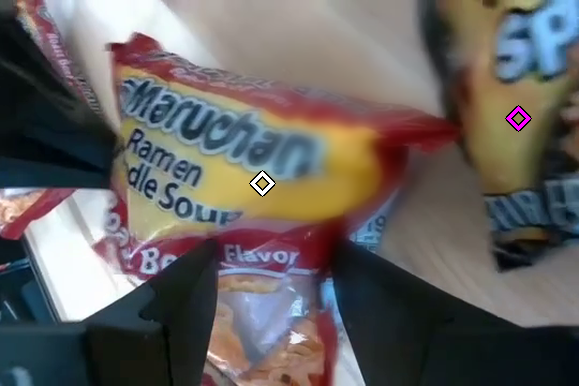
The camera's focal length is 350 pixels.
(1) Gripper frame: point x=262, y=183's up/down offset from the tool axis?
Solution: Up 0.028m.
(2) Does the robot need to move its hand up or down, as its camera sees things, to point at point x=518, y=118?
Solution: Up.
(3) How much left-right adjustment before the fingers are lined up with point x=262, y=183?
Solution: Left 0.006m.
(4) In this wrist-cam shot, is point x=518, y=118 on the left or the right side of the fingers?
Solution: Right.
